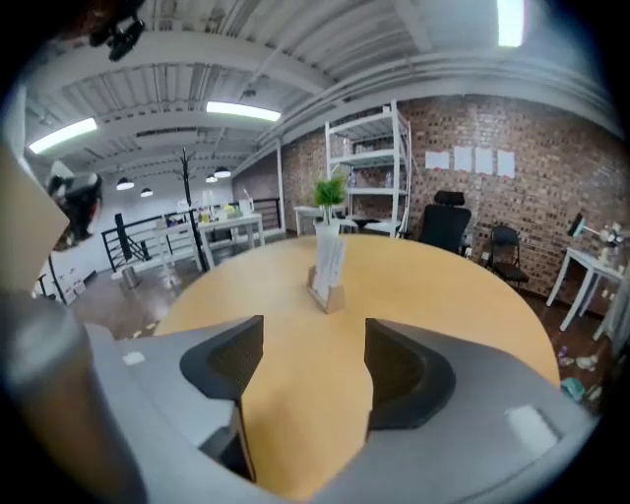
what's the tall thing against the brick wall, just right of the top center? It's a white metal shelving unit.
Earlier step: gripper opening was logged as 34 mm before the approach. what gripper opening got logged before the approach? 34 mm
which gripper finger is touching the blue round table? The round table is light wood-colored, not blue.
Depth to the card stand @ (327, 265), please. 34.1 centimeters
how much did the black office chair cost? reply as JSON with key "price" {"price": "can't tell from the photo"}
